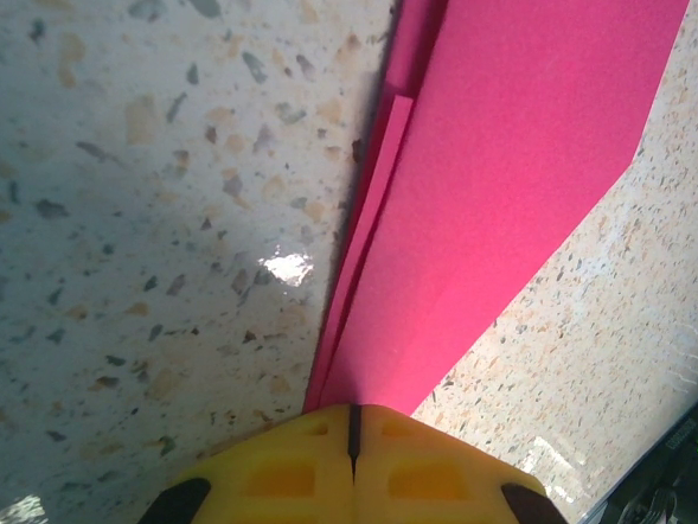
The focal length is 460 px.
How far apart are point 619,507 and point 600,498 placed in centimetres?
3.1

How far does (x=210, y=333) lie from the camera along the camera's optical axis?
66mm

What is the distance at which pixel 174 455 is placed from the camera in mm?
71

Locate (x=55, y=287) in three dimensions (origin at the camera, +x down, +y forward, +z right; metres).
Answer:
(0.003, 0.052, -0.033)

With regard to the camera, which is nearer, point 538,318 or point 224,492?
point 224,492

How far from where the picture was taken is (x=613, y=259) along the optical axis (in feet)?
0.491

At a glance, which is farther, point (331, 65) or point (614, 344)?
point (614, 344)

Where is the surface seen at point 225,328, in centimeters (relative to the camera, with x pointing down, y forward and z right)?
(1.0, 6.8, -1.8)

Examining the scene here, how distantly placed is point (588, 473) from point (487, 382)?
0.538ft

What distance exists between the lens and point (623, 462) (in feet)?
0.948

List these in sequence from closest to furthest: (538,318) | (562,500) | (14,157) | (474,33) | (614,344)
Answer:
(14,157)
(474,33)
(538,318)
(614,344)
(562,500)

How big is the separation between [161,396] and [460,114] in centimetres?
6.2

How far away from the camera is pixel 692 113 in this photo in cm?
14.3

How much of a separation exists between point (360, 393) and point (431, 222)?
36 millimetres

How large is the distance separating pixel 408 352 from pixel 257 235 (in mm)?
43

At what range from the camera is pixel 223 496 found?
60mm

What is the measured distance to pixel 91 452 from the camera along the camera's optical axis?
62 millimetres

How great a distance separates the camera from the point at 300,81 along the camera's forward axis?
60mm

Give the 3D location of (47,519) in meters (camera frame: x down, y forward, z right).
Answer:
(0.035, 0.062, -0.041)

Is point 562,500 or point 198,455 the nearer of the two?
point 198,455

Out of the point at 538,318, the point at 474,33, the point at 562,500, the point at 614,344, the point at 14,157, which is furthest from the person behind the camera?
the point at 562,500

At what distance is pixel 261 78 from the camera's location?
0.057m

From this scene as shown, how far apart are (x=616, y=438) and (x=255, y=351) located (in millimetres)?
254
